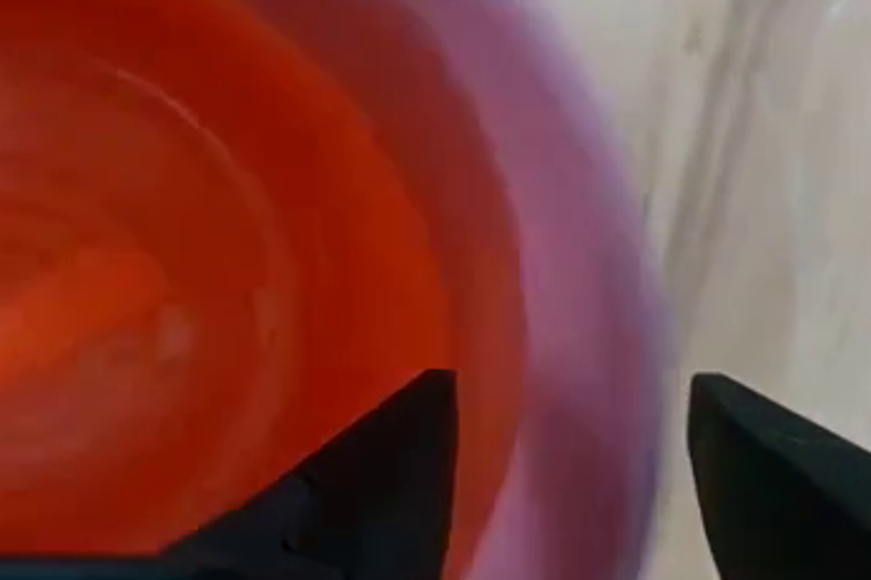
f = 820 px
* **lateral correction for the red bowl at <53, 284>:** Left.
* **the red bowl at <53, 284> forward offset from the jaw tips along the gripper's pointing direction:** 5.6 cm.
